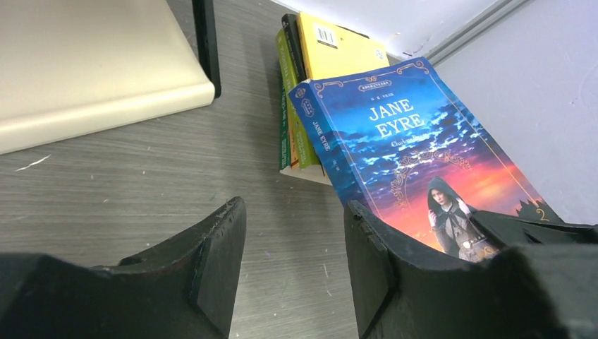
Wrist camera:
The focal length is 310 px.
- Identify whether the yellow book at (x=341, y=53) is left or right of the gripper in the image. Reply in plain English.
- In this image, the yellow book at (x=341, y=53) sits on the gripper's right.
- How far is the yellow book at (x=341, y=53) beyond where the jaws currently end, along the gripper axis? Reply in plain English.
- Moving straight along its axis, the tool tip reaches the level of the yellow book at (x=341, y=53) after 28.1 cm.
